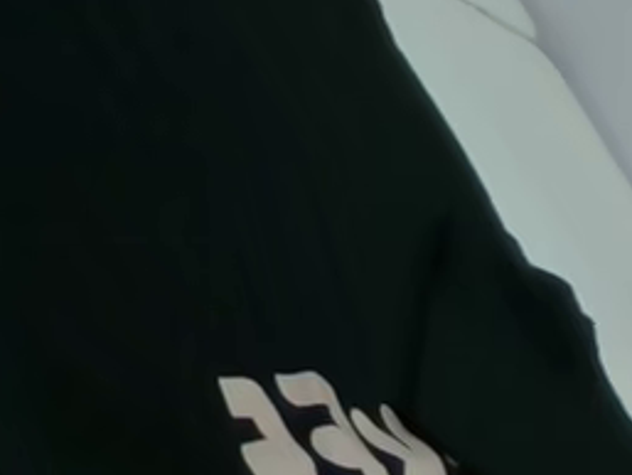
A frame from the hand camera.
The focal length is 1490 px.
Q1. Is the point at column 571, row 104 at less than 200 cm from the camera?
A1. yes

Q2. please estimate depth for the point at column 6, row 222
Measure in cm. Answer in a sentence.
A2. The camera sees the point at column 6, row 222 at a depth of 33.9 cm.

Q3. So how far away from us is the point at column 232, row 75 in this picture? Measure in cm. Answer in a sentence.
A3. Seen from the camera, the point at column 232, row 75 lies at a depth of 49.4 cm.

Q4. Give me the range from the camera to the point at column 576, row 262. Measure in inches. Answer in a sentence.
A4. From the viewpoint of this photo, the point at column 576, row 262 is 29.9 in away.

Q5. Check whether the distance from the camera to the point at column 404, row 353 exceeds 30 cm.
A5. yes

